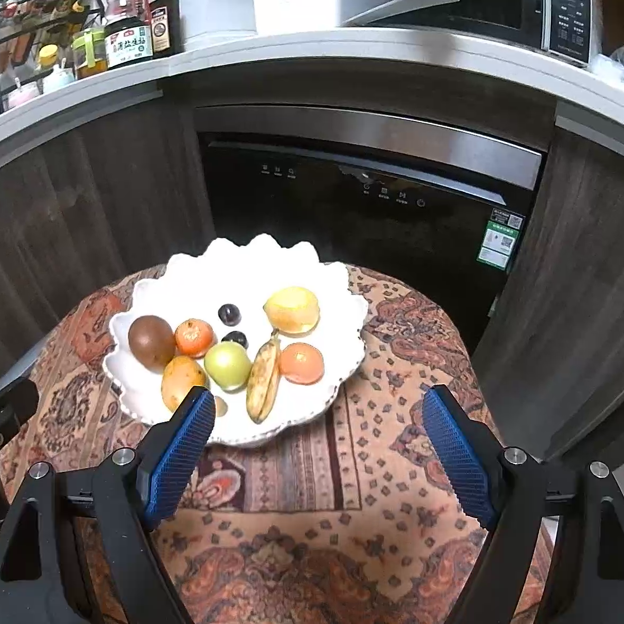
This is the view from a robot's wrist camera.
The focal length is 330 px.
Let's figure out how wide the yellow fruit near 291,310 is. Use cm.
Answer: About 5.7 cm across.
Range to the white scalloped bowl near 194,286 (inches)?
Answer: Estimated at 16.1 in.
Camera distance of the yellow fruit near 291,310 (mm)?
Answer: The camera is 351 mm from the yellow fruit near 291,310.
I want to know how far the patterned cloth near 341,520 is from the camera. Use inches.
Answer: Roughly 9.1 in from the viewpoint.
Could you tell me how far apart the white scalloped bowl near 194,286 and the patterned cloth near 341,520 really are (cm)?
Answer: Looks like 32.5 cm.
